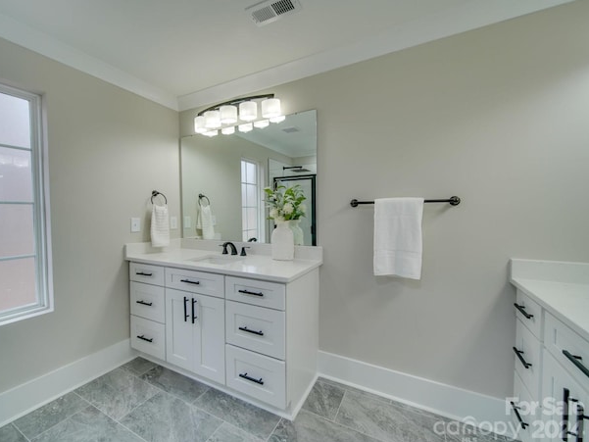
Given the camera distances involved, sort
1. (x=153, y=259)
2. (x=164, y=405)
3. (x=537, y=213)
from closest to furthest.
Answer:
(x=537, y=213)
(x=164, y=405)
(x=153, y=259)

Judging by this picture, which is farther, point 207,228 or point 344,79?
point 207,228

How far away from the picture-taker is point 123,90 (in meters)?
2.00

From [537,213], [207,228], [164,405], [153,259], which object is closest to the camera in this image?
[537,213]

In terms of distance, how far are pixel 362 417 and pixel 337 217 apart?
49.7 inches

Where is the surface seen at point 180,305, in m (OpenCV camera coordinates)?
(-0.83, 0.61, 1.75)

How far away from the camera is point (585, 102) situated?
1.20 meters

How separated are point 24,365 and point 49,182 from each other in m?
1.15

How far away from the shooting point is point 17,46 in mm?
1443

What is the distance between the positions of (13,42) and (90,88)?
1.32 feet

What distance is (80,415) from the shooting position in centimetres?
148

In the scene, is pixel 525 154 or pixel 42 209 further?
pixel 42 209

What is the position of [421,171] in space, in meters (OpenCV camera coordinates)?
(0.80, -0.31, 1.52)

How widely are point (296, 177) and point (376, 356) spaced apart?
4.63ft

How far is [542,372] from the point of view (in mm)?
1055

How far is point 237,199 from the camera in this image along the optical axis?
2.20 metres

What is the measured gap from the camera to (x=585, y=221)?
1.21 m

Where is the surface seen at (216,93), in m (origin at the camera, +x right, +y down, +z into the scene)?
(-0.72, -1.17, 2.21)

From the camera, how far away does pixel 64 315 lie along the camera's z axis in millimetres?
1676

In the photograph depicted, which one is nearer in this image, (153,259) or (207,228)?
(153,259)

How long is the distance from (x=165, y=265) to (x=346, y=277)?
1357 mm

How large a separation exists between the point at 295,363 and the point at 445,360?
924mm

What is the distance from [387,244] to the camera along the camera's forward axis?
5.04 ft
